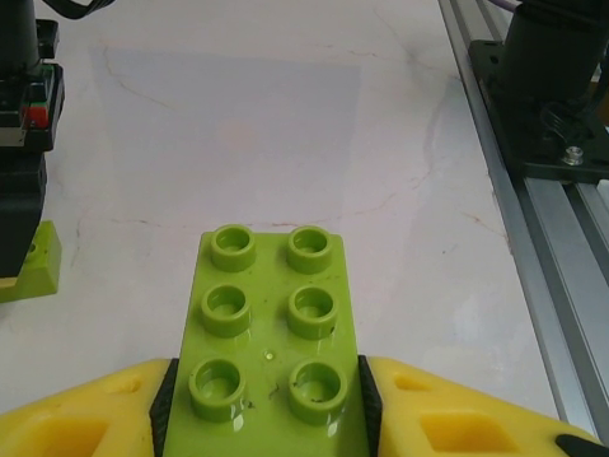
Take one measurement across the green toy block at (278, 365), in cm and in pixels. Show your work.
Actual span ≈ 3.1 cm
Edge pixels: (179, 365), (357, 365)
Span in the image = 357 − 179 = 178 px
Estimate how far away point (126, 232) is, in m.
0.266
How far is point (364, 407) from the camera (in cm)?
7.9
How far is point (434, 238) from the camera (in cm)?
26.3
